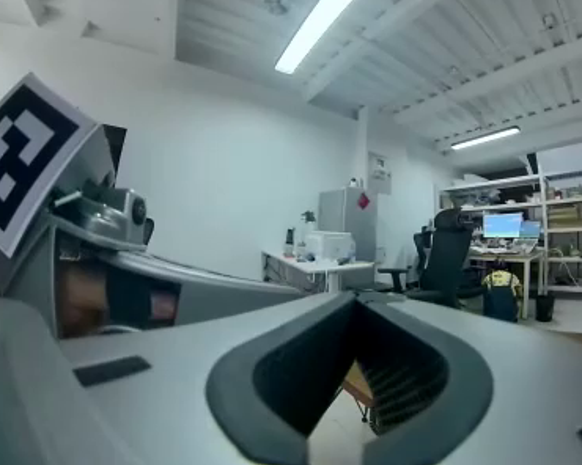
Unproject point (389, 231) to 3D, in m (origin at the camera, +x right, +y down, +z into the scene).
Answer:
(1.430, 0.027, 3.321)

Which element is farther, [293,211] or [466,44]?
[293,211]

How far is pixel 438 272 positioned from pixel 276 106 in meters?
2.604

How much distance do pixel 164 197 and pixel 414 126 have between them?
12.688 feet

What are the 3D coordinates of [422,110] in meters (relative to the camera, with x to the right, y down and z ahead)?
(1.826, -1.707, 2.699)

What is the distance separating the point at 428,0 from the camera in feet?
3.147

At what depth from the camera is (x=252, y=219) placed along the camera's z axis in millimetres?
2761

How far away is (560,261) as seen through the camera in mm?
1949

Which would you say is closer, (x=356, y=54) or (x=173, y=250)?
(x=356, y=54)

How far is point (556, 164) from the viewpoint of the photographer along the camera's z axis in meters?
2.894

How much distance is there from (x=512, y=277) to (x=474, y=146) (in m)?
2.997

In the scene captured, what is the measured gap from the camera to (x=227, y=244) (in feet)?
8.789

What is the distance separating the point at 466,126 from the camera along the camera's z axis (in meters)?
3.028

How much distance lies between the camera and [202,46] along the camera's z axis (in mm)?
2243

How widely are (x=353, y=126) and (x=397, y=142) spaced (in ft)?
2.715

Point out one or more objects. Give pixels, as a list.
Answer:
- table (360, 384)

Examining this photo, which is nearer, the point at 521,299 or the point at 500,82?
the point at 500,82

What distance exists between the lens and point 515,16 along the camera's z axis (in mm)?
859
